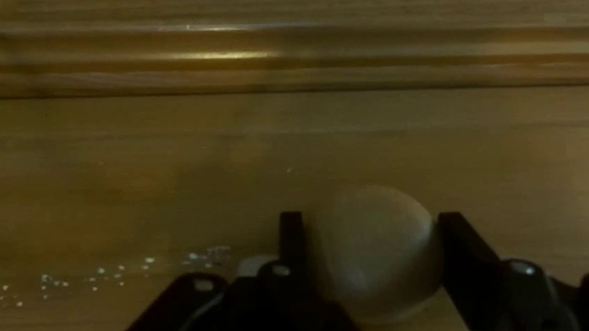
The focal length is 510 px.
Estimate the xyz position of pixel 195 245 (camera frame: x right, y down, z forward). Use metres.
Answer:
(-0.035, 0.028, 0.177)

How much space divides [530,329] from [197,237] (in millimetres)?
114

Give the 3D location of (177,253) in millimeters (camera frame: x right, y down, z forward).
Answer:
(-41, 31, 175)

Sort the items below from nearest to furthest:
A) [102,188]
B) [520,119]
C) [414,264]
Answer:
1. [414,264]
2. [102,188]
3. [520,119]

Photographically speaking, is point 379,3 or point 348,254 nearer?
point 348,254

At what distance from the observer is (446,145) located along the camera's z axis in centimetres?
20.2

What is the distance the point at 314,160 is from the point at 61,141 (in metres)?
0.099

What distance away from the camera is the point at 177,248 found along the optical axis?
17.6cm

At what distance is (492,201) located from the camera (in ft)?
0.624

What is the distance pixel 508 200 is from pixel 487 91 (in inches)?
2.00

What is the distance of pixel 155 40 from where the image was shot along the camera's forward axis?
20.8cm

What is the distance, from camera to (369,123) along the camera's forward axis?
8.12 inches

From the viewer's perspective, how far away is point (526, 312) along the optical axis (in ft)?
0.329

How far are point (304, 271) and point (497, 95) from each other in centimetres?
13.4

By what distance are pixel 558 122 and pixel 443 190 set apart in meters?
0.060

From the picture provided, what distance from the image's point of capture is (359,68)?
0.706 ft

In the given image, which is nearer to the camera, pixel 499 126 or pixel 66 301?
pixel 66 301

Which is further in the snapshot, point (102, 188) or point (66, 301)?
point (102, 188)

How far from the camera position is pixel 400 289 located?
15.3 cm

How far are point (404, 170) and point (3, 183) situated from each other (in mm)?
151

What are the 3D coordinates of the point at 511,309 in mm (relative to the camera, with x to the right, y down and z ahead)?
(43, 29, 102)

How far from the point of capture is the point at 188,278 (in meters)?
0.118

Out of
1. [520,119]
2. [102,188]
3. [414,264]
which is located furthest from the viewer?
[520,119]
